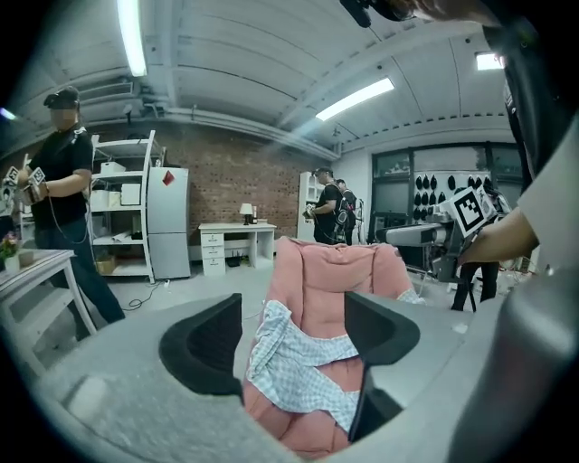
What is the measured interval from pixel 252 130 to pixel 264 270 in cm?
250.2

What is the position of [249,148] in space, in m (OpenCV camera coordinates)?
(-0.871, -1.514, 2.405)

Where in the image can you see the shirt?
(294, 363)

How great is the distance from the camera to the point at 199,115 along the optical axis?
1.546 metres

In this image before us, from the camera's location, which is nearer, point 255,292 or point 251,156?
point 255,292

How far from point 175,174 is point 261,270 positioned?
1859mm

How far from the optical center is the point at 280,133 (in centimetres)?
234.0

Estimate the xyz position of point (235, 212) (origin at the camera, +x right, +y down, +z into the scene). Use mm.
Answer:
(-1085, -239, 2436)

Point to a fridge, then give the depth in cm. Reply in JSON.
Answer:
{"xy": [167, 222], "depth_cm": 136.4}

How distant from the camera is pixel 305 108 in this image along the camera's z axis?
1.959m

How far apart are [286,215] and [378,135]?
111.53 inches

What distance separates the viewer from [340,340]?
0.468 m

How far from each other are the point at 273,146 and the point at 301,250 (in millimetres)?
2775

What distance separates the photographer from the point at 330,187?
1.656 meters

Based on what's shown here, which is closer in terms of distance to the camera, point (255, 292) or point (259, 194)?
point (255, 292)

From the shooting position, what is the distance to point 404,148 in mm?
2330

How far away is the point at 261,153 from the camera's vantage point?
256.9 centimetres

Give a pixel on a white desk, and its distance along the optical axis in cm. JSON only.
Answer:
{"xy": [237, 243], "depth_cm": 240.0}

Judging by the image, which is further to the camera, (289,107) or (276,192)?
(276,192)

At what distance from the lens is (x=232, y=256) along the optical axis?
237.7 cm
